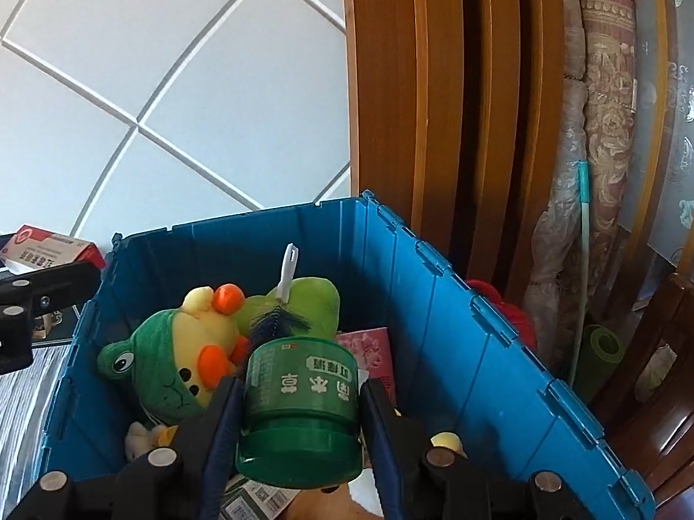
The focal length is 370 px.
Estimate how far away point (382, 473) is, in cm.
8.6
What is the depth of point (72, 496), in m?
0.063
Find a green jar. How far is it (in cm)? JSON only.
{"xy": [299, 427], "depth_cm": 10.6}
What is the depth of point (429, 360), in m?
0.419
